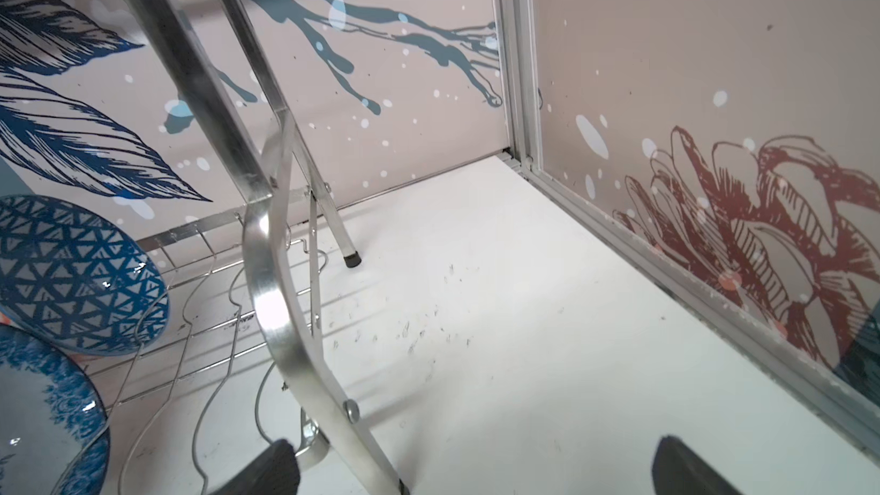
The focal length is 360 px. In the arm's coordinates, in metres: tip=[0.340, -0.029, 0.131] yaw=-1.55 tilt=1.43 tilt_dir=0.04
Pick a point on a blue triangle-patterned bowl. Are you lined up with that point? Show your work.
Blue triangle-patterned bowl: at (64, 271)
Where the gripper would land if it went straight down: below the picture
Error right in the picture ≈ -0.313 m
Error up in the picture ≈ 0.167 m
Picture right, in the arm's axes = (cos(yaw), sin(yaw)) = (cos(-1.55), sin(-1.55)) = (0.021, -1.000)
Picture up, in the arm's axes = (-sin(yaw), cos(yaw)) = (1.000, 0.021)
Move = error right × picture right + error up × picture up = -0.313 × (0.021, -1.000) + 0.167 × (1.000, 0.021) = (0.160, 0.317) m
Goal = tip + move = (0.340, -0.029) + (0.160, 0.317) = (0.500, 0.288) m
Length of the move = √(0.160² + 0.317²) = 0.355 m
Lined up (within 0.02 m)? 0.355 ≥ 0.02, so no
